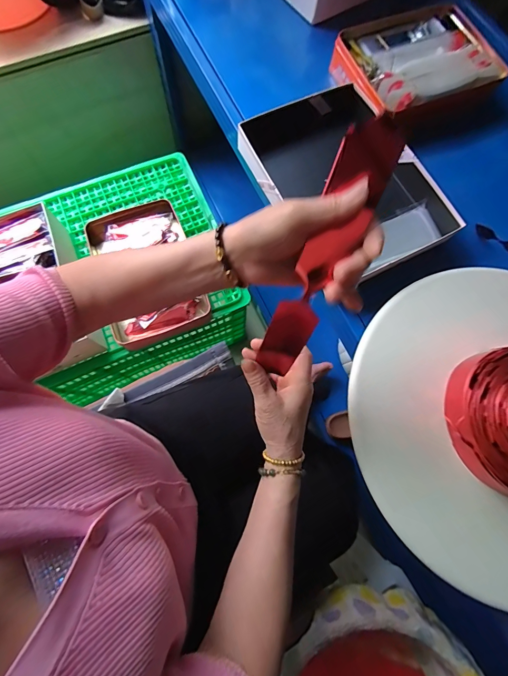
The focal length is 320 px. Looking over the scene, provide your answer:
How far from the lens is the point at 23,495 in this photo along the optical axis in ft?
0.689

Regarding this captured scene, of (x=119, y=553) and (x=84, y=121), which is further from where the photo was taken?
(x=84, y=121)

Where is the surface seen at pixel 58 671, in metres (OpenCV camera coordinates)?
(-0.102, 0.172, 0.181)

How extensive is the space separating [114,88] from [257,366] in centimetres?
111.4

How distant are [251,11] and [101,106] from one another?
586 millimetres

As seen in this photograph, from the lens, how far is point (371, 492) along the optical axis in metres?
0.419

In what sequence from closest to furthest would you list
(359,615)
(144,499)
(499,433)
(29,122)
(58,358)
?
(144,499)
(58,358)
(499,433)
(359,615)
(29,122)

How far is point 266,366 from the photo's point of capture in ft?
1.173

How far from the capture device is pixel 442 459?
422 millimetres

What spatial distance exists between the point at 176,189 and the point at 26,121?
65.2cm

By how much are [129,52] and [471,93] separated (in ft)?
2.848

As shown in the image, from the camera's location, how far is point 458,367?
0.450m

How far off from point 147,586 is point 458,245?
56.6cm

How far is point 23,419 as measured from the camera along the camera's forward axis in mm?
246

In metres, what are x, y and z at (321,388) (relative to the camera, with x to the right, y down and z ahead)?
(0.197, 0.141, 0.976)

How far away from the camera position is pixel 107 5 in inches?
29.92

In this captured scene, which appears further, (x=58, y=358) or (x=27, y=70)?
(x=27, y=70)

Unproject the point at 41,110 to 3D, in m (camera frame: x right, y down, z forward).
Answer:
(-0.668, -0.718, 0.932)

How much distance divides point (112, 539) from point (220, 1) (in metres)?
1.038

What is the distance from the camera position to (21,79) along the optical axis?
77.6 cm

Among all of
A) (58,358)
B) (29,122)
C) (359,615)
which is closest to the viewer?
(58,358)

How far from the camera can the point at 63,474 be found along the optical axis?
237mm
